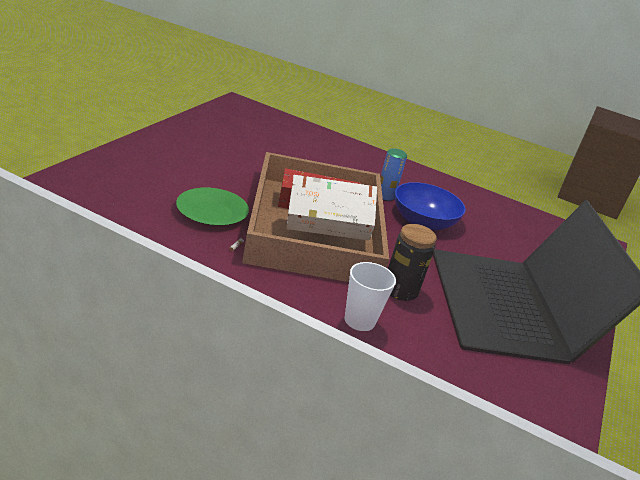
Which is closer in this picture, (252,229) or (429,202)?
(252,229)

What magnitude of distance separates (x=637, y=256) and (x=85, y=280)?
125.42 inches

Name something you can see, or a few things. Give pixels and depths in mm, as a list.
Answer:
- bowl [428,205]: 1729 mm
- jar [411,260]: 1312 mm

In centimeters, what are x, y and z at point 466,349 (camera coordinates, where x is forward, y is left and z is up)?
(127.2, -28.6, -21.4)

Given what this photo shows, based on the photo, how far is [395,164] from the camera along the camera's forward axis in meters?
1.68

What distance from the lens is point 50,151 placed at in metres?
3.21

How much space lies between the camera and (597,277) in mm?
1338

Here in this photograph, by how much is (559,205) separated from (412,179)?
7.508 feet

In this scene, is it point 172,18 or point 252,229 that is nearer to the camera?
point 252,229

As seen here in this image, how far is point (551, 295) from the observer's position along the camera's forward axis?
1.43 m

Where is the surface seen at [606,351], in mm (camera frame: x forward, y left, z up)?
(1364, -600, -234)

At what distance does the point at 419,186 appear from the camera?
1.73m

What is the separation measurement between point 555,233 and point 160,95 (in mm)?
3103

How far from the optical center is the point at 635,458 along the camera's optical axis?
87.98 inches

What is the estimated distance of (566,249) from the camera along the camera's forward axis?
146.3 centimetres

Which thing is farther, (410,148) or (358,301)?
(410,148)

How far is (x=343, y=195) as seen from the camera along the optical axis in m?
1.43

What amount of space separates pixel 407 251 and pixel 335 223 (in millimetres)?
184
